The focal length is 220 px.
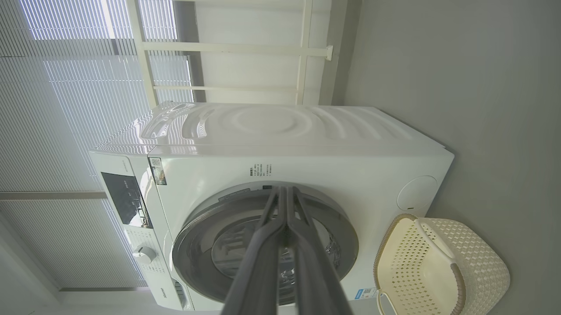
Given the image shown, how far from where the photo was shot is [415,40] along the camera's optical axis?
26.18 inches

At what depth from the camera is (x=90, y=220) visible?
1838 millimetres

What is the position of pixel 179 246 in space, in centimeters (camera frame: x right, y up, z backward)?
(-23.4, -17.2, -51.0)

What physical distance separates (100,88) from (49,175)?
35.62 inches

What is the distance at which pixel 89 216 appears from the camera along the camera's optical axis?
1.818 metres

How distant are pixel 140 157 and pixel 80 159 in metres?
1.726

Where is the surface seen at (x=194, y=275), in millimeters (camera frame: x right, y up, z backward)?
(-229, -279, -588)

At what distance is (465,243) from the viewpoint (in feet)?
1.409

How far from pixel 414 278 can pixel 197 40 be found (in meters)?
1.540

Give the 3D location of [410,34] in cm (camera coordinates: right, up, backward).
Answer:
(44.2, 46.5, -68.8)

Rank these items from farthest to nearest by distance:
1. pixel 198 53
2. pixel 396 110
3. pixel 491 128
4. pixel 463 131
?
1. pixel 198 53
2. pixel 396 110
3. pixel 463 131
4. pixel 491 128

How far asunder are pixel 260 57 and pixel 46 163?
1830 millimetres

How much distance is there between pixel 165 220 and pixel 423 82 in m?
0.832

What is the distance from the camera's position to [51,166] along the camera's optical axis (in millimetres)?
1627

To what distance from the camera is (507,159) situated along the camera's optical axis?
410mm

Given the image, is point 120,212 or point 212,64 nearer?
point 120,212

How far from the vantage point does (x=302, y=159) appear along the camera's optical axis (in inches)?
18.70

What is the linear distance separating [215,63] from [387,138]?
1.152 metres

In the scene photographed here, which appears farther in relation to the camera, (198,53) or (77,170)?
(77,170)

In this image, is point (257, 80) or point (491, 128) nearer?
point (491, 128)

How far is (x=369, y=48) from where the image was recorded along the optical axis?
3.130 feet

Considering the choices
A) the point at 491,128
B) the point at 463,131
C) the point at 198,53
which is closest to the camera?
the point at 491,128

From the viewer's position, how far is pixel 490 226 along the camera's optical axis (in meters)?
0.444
